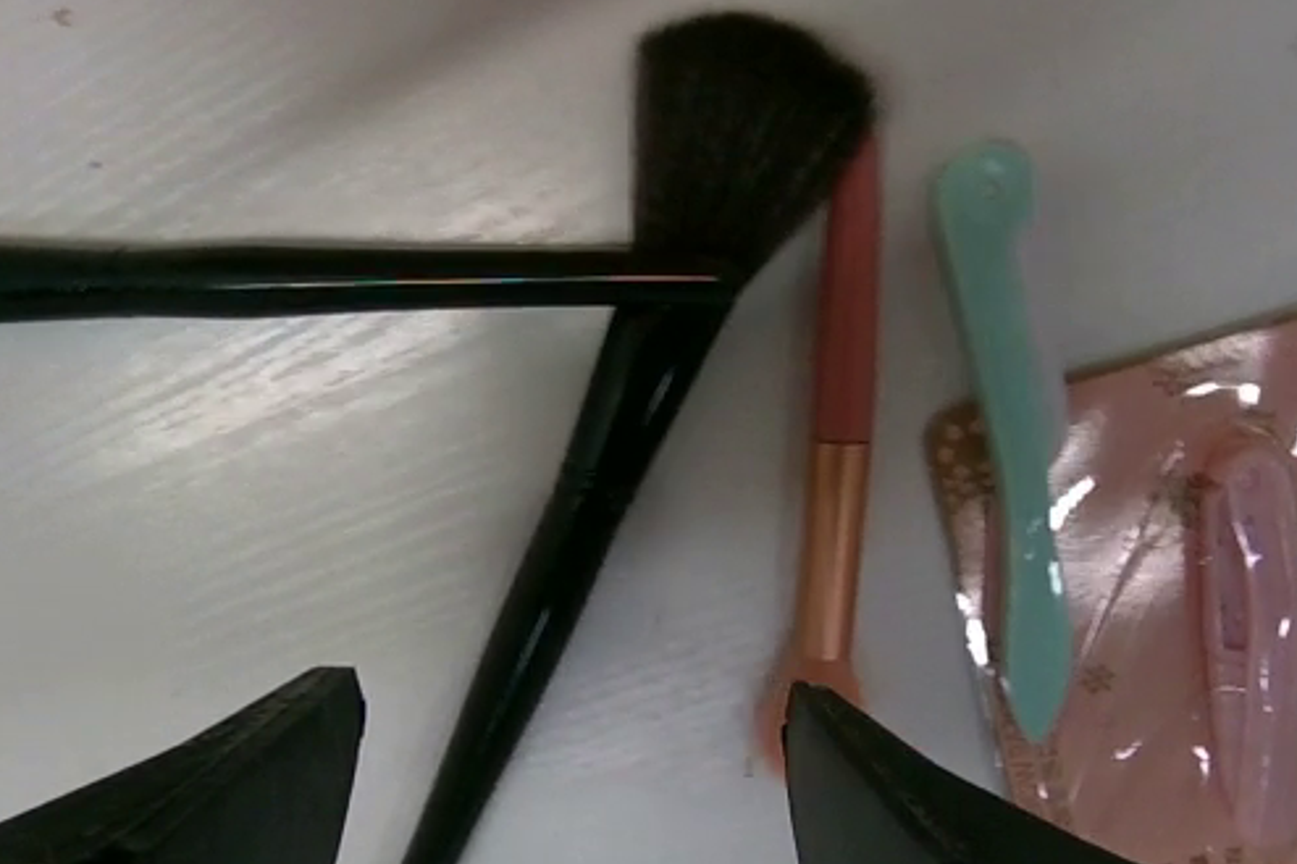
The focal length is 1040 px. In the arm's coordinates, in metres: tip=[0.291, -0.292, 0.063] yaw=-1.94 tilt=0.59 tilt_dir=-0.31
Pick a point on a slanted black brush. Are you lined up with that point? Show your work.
Slanted black brush: at (581, 513)
Spot straight below the gripper: (583, 605)
Offset right in the picture ≈ -0.001 m
Offset up in the picture ≈ 0.018 m
Picture right, in the arm's axes = (cos(yaw), sin(yaw)) = (cos(-1.94), sin(-1.94)) = (-0.361, -0.933)
Picture up, in the arm's axes = (-sin(yaw), cos(yaw)) = (0.933, -0.361)
Move = offset right · picture right + offset up · picture up = -0.001 · (-0.361, -0.933) + 0.018 · (0.933, -0.361) = (0.017, -0.006) m
Target = tip + move = (0.291, -0.292) + (0.017, -0.006) = (0.308, -0.298) m
Length of the move = √(0.017² + (-0.006)²) = 0.018 m
Lined up (within 0.02 m)? 0.018 < 0.02, so yes
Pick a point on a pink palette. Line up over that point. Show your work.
Pink palette: at (1188, 631)
Spot straight below the gripper: (583, 605)
Offset right in the picture ≈ 0.114 m
Offset up in the picture ≈ -0.004 m
Picture right, in the arm's axes = (cos(yaw), sin(yaw)) = (cos(-1.94), sin(-1.94)) = (-0.361, -0.933)
Picture up, in the arm's axes = (-sin(yaw), cos(yaw)) = (0.933, -0.361)
Move = offset right · picture right + offset up · picture up = 0.114 · (-0.361, -0.933) + (-0.004) · (0.933, -0.361) = (-0.045, -0.105) m
Target = tip + move = (0.291, -0.292) + (-0.045, -0.105) = (0.246, -0.397) m
Length of the move = √((-0.045)² + (-0.105)²) = 0.114 m
Lined up already (within 0.02 m)? 0.114 ≥ 0.02, so no
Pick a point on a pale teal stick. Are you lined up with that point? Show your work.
Pale teal stick: at (1014, 447)
Spot straight below the gripper: (583, 605)
Offset right in the picture ≈ 0.076 m
Offset up in the picture ≈ 0.031 m
Picture right, in the arm's axes = (cos(yaw), sin(yaw)) = (cos(-1.94), sin(-1.94)) = (-0.361, -0.933)
Picture up, in the arm's axes = (-sin(yaw), cos(yaw)) = (0.933, -0.361)
Move = offset right · picture right + offset up · picture up = 0.076 · (-0.361, -0.933) + 0.031 · (0.933, -0.361) = (0.001, -0.082) m
Target = tip + move = (0.291, -0.292) + (0.001, -0.082) = (0.292, -0.374) m
Length of the move = √(0.001² + (-0.082)²) = 0.082 m
Lined up (within 0.02 m)? 0.082 ≥ 0.02, so no
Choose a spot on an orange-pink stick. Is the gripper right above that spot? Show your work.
Orange-pink stick: at (830, 474)
Spot straight below the gripper: (583, 605)
Offset right in the picture ≈ 0.044 m
Offset up in the picture ≈ 0.026 m
Picture right, in the arm's axes = (cos(yaw), sin(yaw)) = (cos(-1.94), sin(-1.94)) = (-0.361, -0.933)
Picture up, in the arm's axes = (-sin(yaw), cos(yaw)) = (0.933, -0.361)
Move = offset right · picture right + offset up · picture up = 0.044 · (-0.361, -0.933) + 0.026 · (0.933, -0.361) = (0.008, -0.050) m
Target = tip + move = (0.291, -0.292) + (0.008, -0.050) = (0.299, -0.342) m
Length of the move = √(0.008² + (-0.050)²) = 0.051 m
Lined up (within 0.02 m)? 0.051 ≥ 0.02, so no
